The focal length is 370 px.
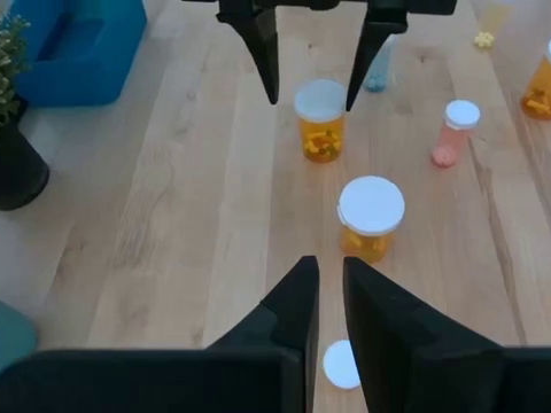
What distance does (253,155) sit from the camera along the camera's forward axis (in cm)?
37.2

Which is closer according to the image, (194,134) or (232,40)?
(194,134)

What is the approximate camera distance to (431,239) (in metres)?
0.302

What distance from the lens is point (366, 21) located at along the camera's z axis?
23.6cm

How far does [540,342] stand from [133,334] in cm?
30.4

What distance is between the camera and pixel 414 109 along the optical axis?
0.373 m

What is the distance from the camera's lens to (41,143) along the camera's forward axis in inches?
16.54

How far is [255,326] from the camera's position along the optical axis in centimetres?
6.6

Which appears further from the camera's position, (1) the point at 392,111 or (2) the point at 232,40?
(2) the point at 232,40

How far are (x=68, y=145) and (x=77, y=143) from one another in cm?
1.0

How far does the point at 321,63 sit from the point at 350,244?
241 millimetres

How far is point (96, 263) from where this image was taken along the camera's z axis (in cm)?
33.5

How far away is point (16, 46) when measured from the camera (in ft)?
0.973

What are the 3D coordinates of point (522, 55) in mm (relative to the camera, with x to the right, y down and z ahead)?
(272, -166, 391)

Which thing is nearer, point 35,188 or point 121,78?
point 35,188

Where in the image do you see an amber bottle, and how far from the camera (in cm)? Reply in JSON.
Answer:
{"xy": [370, 218], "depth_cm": 24.6}

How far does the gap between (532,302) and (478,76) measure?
245 mm

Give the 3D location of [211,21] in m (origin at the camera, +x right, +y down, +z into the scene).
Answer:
(-0.083, -0.244, 0.494)
